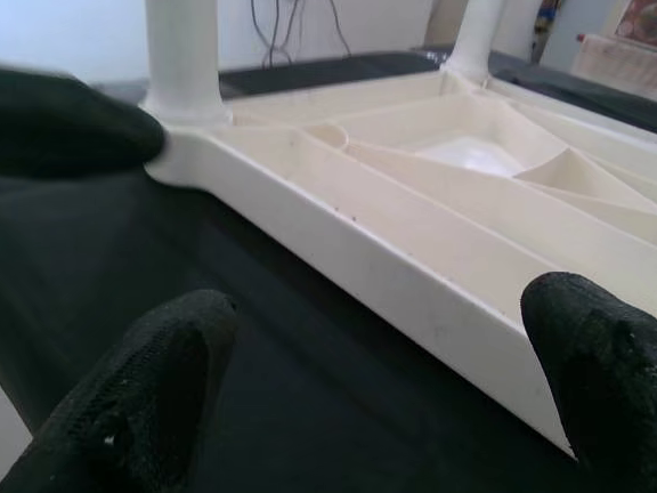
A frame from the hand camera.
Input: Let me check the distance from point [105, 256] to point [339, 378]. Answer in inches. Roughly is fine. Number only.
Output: 5
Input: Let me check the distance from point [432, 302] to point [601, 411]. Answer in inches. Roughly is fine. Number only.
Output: 4
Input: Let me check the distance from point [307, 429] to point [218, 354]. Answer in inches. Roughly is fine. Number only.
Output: 4
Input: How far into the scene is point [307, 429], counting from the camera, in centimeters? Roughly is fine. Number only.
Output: 17
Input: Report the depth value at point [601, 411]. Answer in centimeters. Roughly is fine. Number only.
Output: 7
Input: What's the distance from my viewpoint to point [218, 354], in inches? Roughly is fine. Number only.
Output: 3
